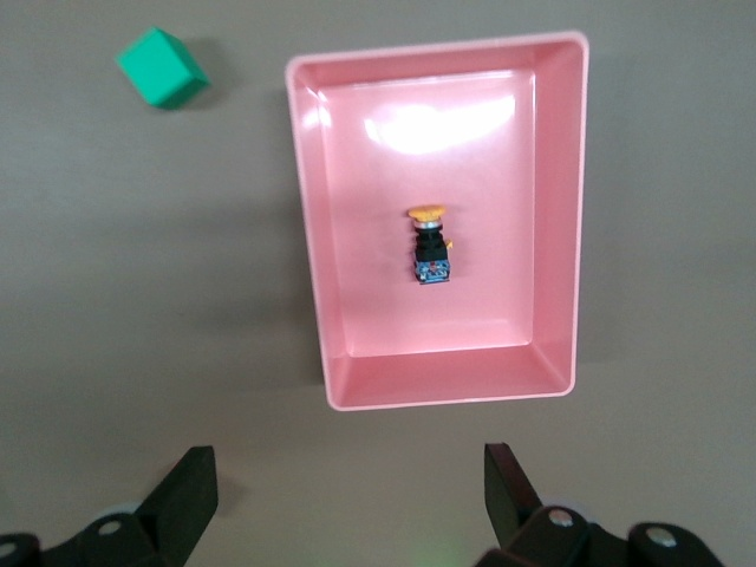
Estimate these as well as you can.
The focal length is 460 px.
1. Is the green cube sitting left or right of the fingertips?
Left
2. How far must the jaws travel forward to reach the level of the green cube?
27.8 centimetres
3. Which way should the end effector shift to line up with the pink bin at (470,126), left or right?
Right
